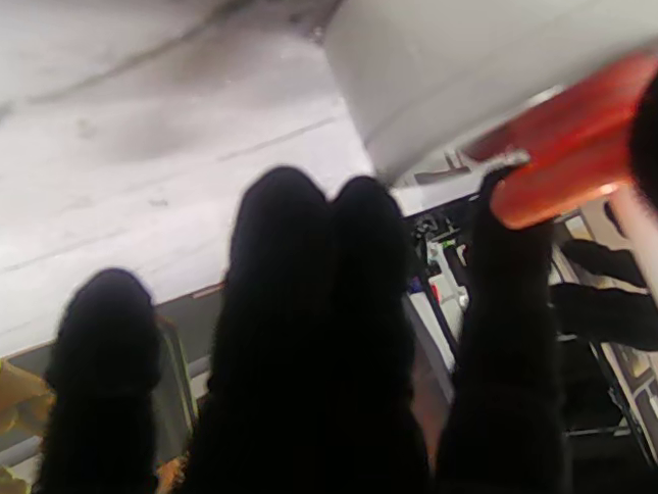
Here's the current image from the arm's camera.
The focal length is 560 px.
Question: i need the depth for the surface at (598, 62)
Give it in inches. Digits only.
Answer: 3.1

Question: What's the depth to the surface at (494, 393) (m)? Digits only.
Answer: 0.116

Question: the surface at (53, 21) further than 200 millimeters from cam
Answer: no

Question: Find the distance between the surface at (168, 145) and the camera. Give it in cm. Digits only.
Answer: 14.1

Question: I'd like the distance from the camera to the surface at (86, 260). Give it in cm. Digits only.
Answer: 21.0

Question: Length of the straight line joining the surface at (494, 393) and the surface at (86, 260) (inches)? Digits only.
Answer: 6.2

